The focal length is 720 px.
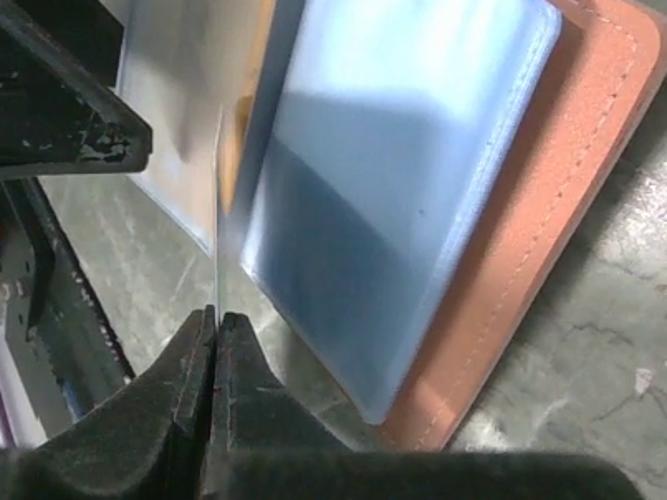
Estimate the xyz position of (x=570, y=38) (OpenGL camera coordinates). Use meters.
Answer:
(0.035, 0.031, -0.111)

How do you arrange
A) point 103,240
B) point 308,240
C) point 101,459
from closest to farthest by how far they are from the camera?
point 101,459 → point 308,240 → point 103,240

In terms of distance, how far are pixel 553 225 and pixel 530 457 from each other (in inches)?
3.53

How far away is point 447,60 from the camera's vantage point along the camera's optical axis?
12.6 centimetres

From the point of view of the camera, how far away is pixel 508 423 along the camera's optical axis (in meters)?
0.143

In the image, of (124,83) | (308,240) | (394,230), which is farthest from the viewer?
(124,83)

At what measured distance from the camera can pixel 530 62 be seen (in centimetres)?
11.3

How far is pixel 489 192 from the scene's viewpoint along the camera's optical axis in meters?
0.125

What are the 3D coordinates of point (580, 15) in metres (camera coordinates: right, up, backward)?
(0.036, 0.035, -0.110)

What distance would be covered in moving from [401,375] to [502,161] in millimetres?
50

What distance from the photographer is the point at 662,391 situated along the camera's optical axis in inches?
4.68

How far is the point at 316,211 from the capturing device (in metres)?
0.162

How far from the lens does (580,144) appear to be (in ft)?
0.372

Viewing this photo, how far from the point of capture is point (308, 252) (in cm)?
16.6

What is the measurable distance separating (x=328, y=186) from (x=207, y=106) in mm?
44

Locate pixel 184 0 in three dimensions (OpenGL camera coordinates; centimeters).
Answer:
(-3.9, 6.4, -18.1)

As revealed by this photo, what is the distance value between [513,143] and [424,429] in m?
0.063

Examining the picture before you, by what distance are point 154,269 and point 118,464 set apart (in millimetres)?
193

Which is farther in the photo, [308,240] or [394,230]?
[308,240]

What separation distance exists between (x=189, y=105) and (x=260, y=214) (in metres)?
0.036

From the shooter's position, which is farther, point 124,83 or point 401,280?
point 124,83

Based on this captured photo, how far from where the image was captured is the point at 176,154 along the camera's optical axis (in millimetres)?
196

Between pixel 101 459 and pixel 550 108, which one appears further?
pixel 550 108
